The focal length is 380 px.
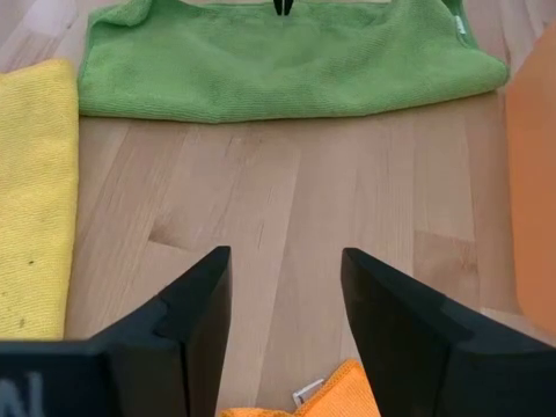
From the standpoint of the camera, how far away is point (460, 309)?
71 mm

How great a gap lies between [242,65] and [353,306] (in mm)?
283

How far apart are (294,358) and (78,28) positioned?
346mm

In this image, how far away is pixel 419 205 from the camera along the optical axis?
295 mm

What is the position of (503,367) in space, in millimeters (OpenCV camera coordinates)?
(28, 20, 49)

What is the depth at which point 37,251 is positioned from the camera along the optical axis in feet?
0.72

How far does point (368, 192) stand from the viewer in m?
0.29

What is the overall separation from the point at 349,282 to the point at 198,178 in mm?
194

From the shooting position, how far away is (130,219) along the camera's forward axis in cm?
24.9

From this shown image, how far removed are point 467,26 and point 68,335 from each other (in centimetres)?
46.7

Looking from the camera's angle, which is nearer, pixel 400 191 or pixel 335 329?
pixel 335 329

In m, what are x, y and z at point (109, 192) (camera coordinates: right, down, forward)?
(-0.119, -0.011, 0.255)

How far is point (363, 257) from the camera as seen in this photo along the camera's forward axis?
0.327 ft

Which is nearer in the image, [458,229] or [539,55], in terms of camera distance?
[458,229]

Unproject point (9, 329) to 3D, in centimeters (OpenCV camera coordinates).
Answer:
(-14.9, 6.7, 19.4)

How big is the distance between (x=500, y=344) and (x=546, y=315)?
0.25m

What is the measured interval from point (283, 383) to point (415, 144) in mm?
218

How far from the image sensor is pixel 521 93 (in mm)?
348

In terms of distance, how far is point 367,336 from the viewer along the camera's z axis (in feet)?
0.29

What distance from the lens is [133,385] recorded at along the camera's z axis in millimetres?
41

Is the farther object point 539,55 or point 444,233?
point 539,55

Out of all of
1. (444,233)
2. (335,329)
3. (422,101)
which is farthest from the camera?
(422,101)

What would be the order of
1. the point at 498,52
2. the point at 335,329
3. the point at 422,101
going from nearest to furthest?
the point at 335,329 → the point at 422,101 → the point at 498,52
